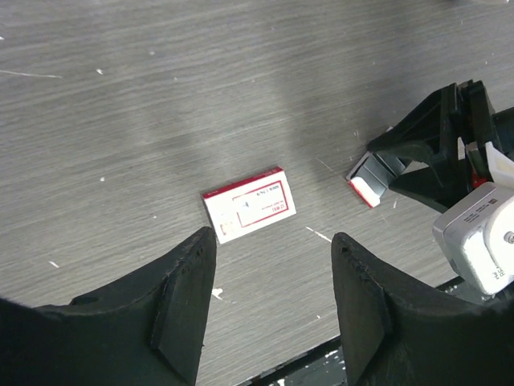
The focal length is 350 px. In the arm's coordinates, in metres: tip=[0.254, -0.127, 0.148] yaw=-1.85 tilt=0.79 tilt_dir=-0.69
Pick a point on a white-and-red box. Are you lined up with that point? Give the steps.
White-and-red box: pixel (250, 204)
Spot straight below the gripper: (212, 193)
Gap right in the image ≈ 0.029 m
Gap up in the image ≈ -0.010 m
Image right, in the arm's axes = (cos(yaw), sin(yaw)) = (cos(-1.85), sin(-1.85)) = (-0.276, -0.961)
Image up, in the arm's axes = (-sin(yaw), cos(yaw)) = (0.961, -0.276)
Move = gap right × image right + gap up × image up = 0.029 × (-0.276, -0.961) + (-0.010) × (0.961, -0.276) = (-0.018, -0.025) m
New position = tip + move = (0.254, -0.127) + (-0.018, -0.025) = (0.236, -0.152) m
Length of the move = √((-0.018)² + (-0.025)²) = 0.031 m
Lined up (within 0.02 m)? 0.031 ≥ 0.02, so no
